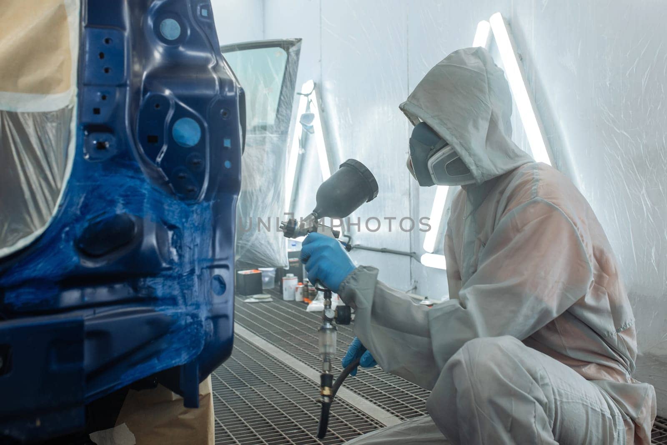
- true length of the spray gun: 0.56 meters
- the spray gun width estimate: 0.13 meters
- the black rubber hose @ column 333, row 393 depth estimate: 1.49 meters
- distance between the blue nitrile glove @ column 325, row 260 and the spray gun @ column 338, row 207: 0.21 meters
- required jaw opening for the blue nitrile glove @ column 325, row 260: 0.10 meters
